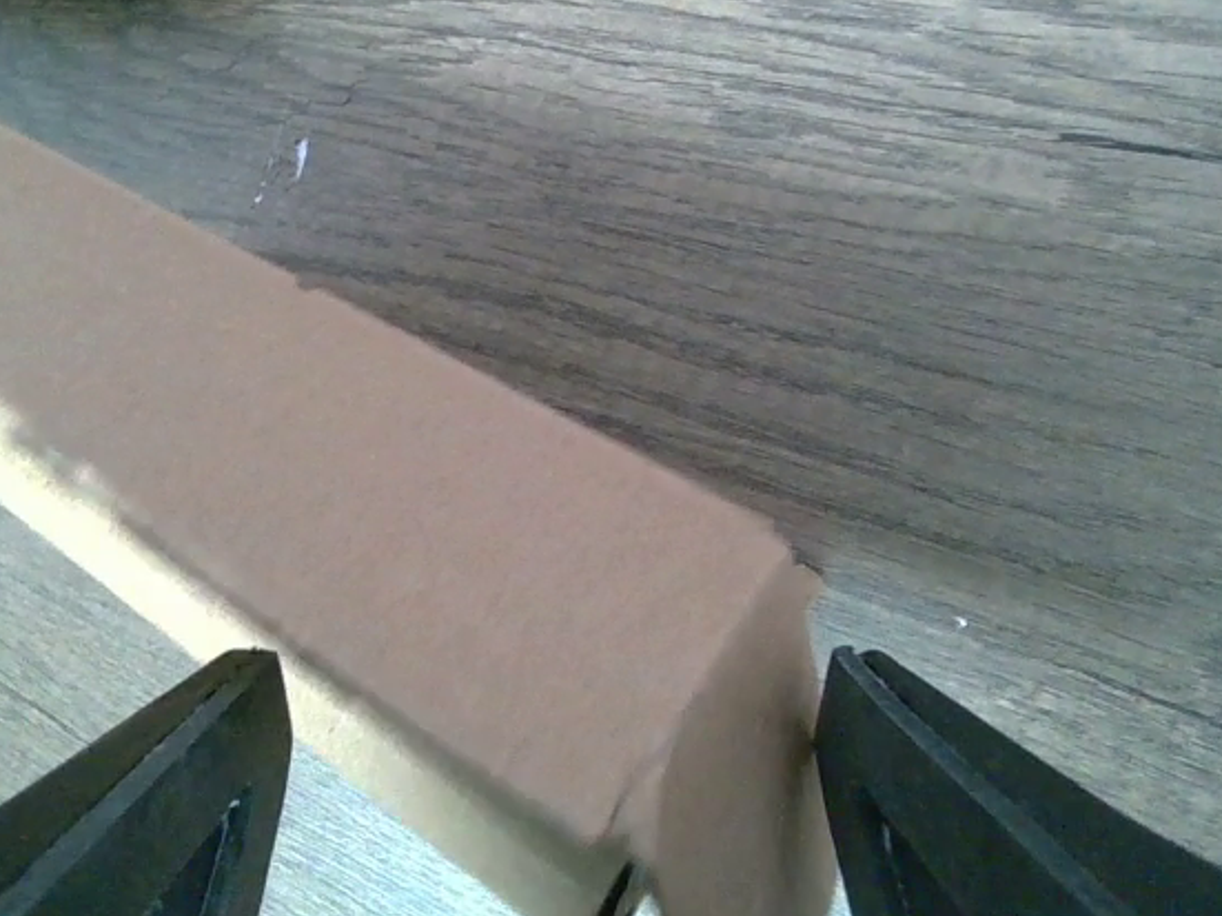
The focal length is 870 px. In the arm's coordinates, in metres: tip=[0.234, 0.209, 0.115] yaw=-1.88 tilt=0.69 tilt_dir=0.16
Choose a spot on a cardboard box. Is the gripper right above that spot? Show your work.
Cardboard box: pixel (540, 639)
Where the gripper would land: (553, 702)
Gap right in the picture ≈ -0.004 m
Gap up in the picture ≈ 0.005 m
Picture right, in the arm's axes = (cos(yaw), sin(yaw)) = (cos(-1.88), sin(-1.88)) = (-0.304, -0.953)
Picture up, in the arm's axes = (-sin(yaw), cos(yaw)) = (0.953, -0.304)
Move = gap right · picture right + gap up · picture up = -0.004 · (-0.304, -0.953) + 0.005 · (0.953, -0.304) = (0.006, 0.002) m
New position = tip + move = (0.234, 0.209) + (0.006, 0.002) = (0.240, 0.211) m
Distance to move = √(0.006² + 0.002²) = 0.006 m
Lined up (within 0.02 m)? 0.006 < 0.02, so yes
